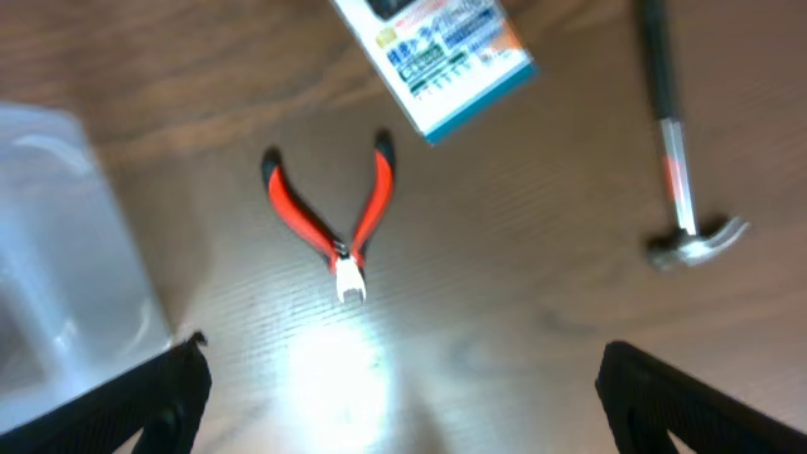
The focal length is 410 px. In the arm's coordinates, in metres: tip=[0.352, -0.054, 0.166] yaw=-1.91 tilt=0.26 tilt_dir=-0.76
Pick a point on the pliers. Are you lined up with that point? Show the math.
Pliers: pixel (343, 254)
Going straight down, the gripper lands at: (371, 227)
Error right in the image ≈ -0.019 m
Error up in the image ≈ -0.017 m
Image right, in the arm's axes = (cos(yaw), sin(yaw)) = (cos(-1.91), sin(-1.91)) = (-0.333, -0.943)
Image up, in the arm's axes = (-sin(yaw), cos(yaw)) = (0.943, -0.333)
Move = error right · image right + error up · image up = -0.019 · (-0.333, -0.943) + (-0.017) · (0.943, -0.333) = (-0.010, 0.024) m
Goal = tip + move = (0.352, -0.054) + (-0.010, 0.024) = (0.342, -0.030) m
Distance to move = √((-0.010)² + 0.024²) = 0.026 m
Lined up (within 0.02 m)? 0.026 ≥ 0.02, so no
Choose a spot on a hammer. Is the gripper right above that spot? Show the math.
Hammer: pixel (687, 247)
Going straight down, the gripper lands at: (371, 227)
Error right in the image ≈ 0.220 m
Error up in the image ≈ -0.016 m
Image right, in the arm's axes = (cos(yaw), sin(yaw)) = (cos(-1.91), sin(-1.91)) = (-0.333, -0.943)
Image up, in the arm's axes = (-sin(yaw), cos(yaw)) = (0.943, -0.333)
Move = error right · image right + error up · image up = 0.220 · (-0.333, -0.943) + (-0.016) · (0.943, -0.333) = (-0.088, -0.202) m
Goal = tip + move = (0.352, -0.054) + (-0.088, -0.202) = (0.264, -0.256) m
Distance to move = √((-0.088)² + (-0.202)²) = 0.220 m
Lined up (within 0.02 m)? 0.220 ≥ 0.02, so no
